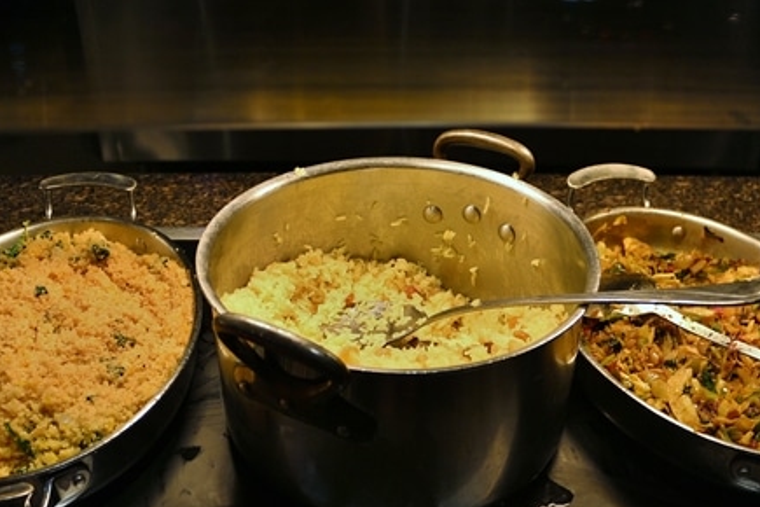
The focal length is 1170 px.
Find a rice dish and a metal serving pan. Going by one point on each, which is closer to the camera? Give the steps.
Rice dish: pixel (378, 301), depth: about 97.9 cm
Metal serving pan: pixel (91, 460), depth: about 81.8 cm
Comparison: 81.8 < 97.9
Closer: metal serving pan
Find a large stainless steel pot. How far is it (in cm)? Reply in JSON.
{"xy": [378, 408], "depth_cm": 75.3}
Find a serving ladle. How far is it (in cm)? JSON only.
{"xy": [605, 296], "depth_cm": 79.3}
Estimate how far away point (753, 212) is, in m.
1.184
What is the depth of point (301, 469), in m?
0.812
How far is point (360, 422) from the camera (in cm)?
76.1
